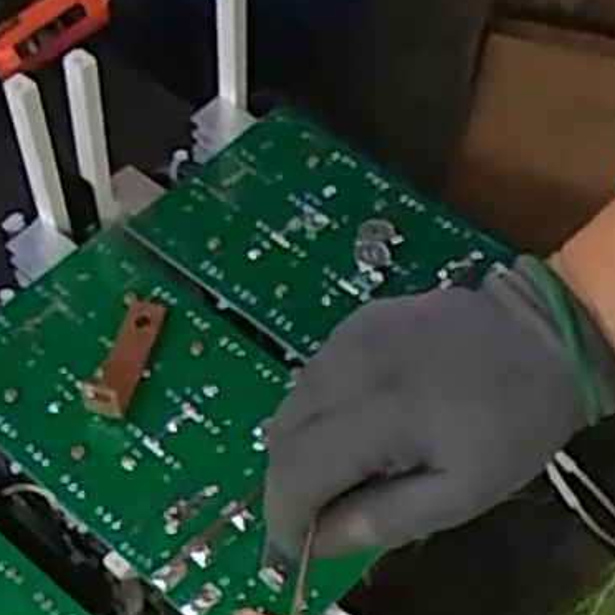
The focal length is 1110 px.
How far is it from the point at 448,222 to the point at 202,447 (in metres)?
0.186

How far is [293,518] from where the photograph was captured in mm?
399

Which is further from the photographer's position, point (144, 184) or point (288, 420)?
point (144, 184)

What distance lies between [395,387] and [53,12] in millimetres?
555

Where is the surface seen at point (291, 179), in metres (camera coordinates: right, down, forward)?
(-0.009, -0.069, 0.615)

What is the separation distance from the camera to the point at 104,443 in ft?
1.675

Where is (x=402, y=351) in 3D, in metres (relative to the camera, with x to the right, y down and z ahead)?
(0.033, 0.016, 0.392)

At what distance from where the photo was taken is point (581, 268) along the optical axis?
1.348ft

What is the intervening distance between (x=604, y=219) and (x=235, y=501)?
19.8cm

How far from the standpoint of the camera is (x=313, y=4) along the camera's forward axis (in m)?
1.903

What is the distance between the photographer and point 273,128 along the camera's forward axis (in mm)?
634

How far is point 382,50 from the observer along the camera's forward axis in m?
2.022

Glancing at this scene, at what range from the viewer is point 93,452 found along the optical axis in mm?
506

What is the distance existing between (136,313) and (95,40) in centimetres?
35.4

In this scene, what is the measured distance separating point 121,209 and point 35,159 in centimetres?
6.9

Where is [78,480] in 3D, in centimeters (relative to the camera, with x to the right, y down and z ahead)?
(-10.5, 7.9, 49.7)

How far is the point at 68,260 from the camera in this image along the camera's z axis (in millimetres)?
572

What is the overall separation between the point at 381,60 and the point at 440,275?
4.935 ft

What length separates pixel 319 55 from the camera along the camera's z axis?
76.05 inches
